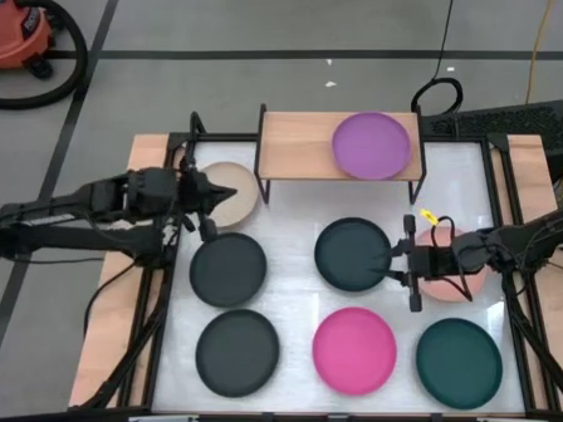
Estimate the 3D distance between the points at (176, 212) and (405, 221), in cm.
44.0
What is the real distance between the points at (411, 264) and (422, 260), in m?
0.069
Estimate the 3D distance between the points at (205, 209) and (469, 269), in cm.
50.8
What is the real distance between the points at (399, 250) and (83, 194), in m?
0.577
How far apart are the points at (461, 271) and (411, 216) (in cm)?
13.4
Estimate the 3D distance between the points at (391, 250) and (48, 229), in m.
0.697
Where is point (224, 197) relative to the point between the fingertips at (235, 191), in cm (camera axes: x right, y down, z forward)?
-1.6, 1.4, -3.3
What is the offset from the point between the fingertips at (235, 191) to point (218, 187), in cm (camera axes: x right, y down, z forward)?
-2.9, -0.8, -3.4
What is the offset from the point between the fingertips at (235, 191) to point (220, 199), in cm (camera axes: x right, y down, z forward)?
-2.2, 1.6, -4.1
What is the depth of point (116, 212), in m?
0.692
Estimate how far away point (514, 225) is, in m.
0.728
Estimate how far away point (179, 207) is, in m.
0.767
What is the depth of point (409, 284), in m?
0.741
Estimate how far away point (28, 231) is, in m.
0.790
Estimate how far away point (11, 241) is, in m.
0.748
